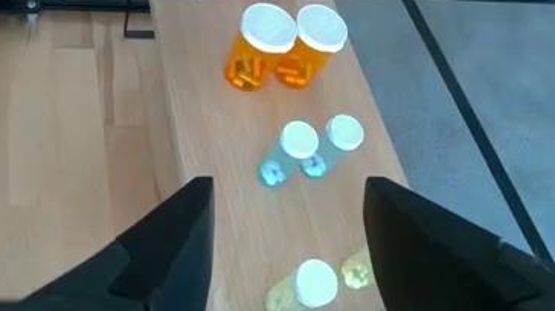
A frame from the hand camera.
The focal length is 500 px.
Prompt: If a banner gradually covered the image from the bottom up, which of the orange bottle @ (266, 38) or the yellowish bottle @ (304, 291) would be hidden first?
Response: the yellowish bottle

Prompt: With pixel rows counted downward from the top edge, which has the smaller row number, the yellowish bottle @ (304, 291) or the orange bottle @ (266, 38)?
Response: the orange bottle

